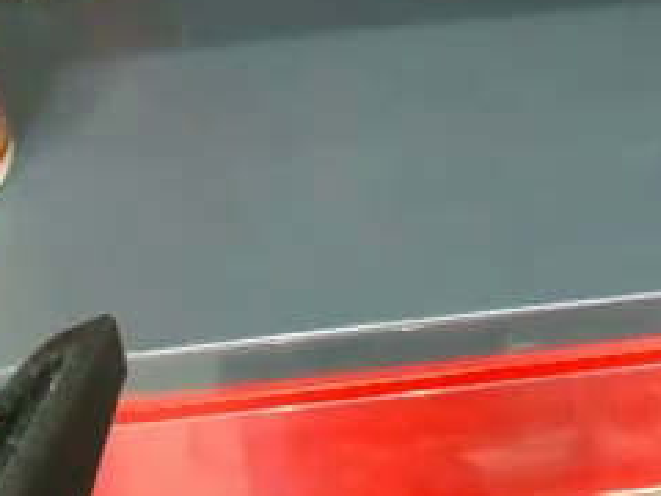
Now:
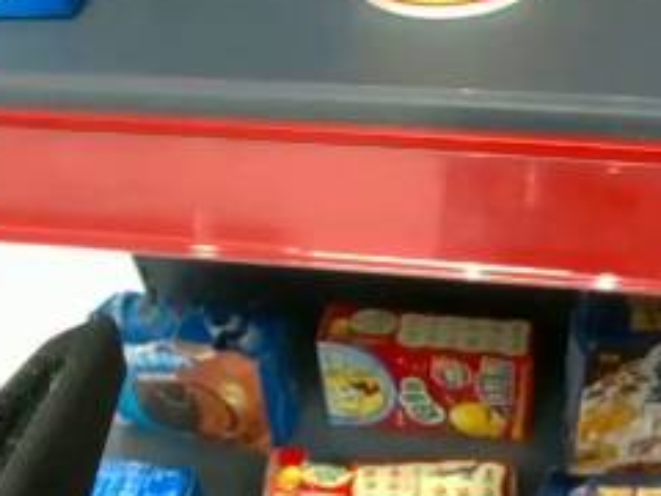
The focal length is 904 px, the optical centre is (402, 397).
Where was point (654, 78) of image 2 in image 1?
[103, 313]
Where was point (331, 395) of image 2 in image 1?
out of view
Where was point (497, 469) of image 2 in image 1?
out of view
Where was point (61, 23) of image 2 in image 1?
out of view
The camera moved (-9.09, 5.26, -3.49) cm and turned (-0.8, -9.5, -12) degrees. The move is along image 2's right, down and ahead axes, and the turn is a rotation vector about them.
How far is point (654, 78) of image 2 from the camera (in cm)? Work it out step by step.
Same point in image 1: (103, 313)
Lens distortion: small
Corrected for the turn = (103, 313) rotated by (0.8, 9.5, 12) degrees = (285, 261)
Parallax in x = 285 - 654 = -369 px
Pixels from centre = 285 - 402 = -117 px
Depth = (focal length * move right - pixels from centre * move ahead) / parallax = (904 * (-9.09) - (-117) * (-3.49)) / (-369) = (-8217.36 - 408.33) / (-369) = -8625.69 / (-369) = 23.4 cm
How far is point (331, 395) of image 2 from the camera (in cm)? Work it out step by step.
Same point in image 1: out of view, so can't triangulate
Depth by eye ≈ 63.4 cm
